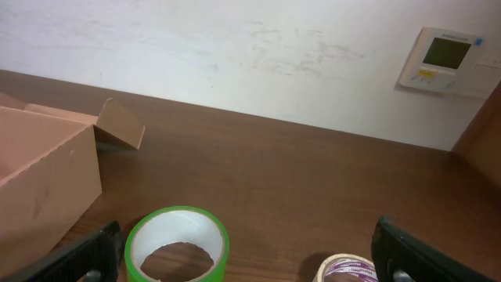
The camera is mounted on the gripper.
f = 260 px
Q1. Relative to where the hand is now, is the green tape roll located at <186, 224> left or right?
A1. Left, as far as I can tell.

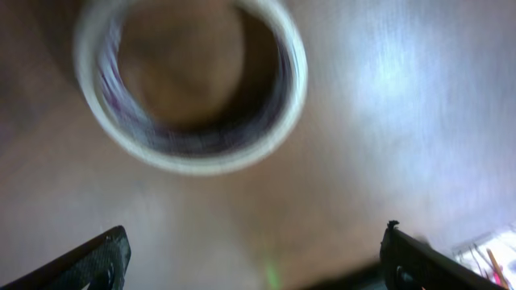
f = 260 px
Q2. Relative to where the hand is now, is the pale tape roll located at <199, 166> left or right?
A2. Left, as far as I can tell.

